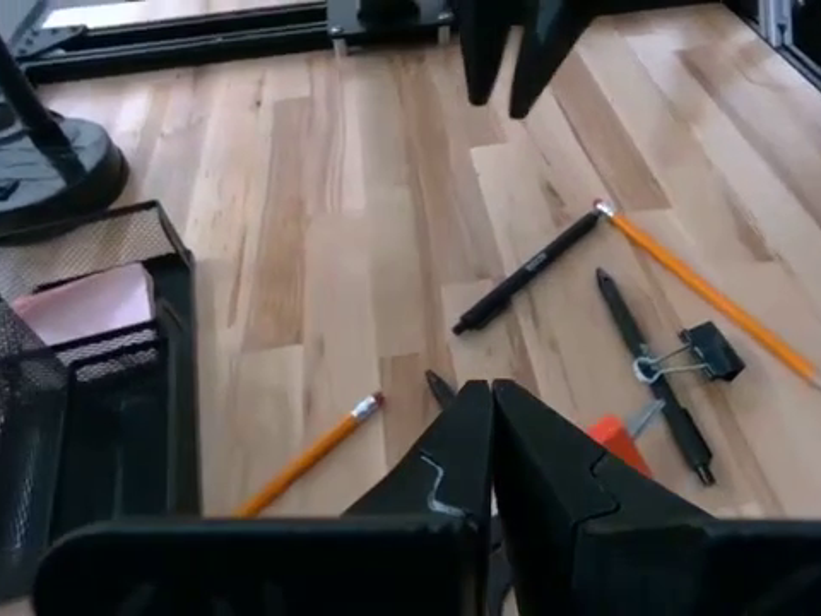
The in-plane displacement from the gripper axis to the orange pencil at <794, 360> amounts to 0.182 m right and 0.074 m down.
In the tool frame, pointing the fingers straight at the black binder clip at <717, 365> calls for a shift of 0.134 m right and 0.073 m down.
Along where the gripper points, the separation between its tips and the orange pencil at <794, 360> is 0.185 m.
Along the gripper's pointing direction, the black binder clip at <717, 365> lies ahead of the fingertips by 0.175 m.
